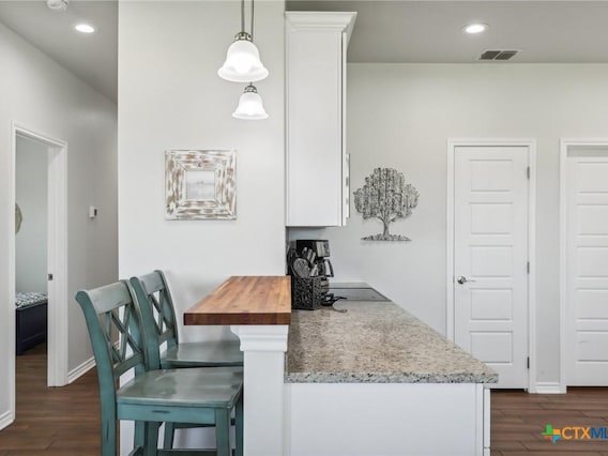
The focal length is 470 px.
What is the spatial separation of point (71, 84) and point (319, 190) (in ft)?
9.36

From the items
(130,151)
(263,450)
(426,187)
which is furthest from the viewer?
(426,187)

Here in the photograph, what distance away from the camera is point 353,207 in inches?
150

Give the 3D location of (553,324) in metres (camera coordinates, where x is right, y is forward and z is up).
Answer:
(2.06, 3.92, -0.80)

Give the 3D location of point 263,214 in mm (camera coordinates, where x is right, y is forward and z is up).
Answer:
(-222, 2575, 74)

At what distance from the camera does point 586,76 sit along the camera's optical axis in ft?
12.8

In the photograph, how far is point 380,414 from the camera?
1469mm

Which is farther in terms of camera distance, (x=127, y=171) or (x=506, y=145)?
(x=506, y=145)

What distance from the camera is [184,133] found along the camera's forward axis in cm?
254

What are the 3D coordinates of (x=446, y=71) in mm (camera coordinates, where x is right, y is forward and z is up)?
(1167, 3870, 1283)

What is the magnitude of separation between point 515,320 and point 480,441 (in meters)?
2.68

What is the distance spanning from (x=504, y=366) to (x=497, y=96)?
2204 mm

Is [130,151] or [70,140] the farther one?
[70,140]

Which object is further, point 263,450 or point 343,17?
point 343,17

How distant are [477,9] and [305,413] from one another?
261cm

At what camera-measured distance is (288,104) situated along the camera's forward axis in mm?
2622

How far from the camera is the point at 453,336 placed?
3.85 meters

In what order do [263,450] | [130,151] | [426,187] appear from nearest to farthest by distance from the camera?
[263,450]
[130,151]
[426,187]

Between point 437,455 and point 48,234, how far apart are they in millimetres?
3600

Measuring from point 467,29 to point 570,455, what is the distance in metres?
2.73

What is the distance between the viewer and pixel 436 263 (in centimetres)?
386

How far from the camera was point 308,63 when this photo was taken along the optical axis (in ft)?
8.62

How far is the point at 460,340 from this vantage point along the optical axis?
12.7 ft
